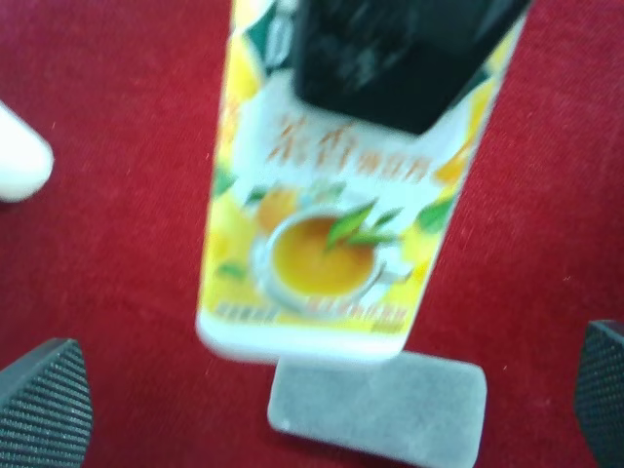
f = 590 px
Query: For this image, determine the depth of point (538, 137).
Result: Around 38.2 centimeters
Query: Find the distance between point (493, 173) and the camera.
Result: Around 37.8 centimeters
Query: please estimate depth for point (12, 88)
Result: Around 43.8 centimeters
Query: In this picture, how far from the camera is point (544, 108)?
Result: Around 38.8 centimeters
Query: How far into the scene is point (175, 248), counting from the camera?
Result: Around 38.4 centimeters
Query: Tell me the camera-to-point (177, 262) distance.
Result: Around 38.1 centimeters
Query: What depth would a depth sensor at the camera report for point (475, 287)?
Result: Around 35.6 centimeters
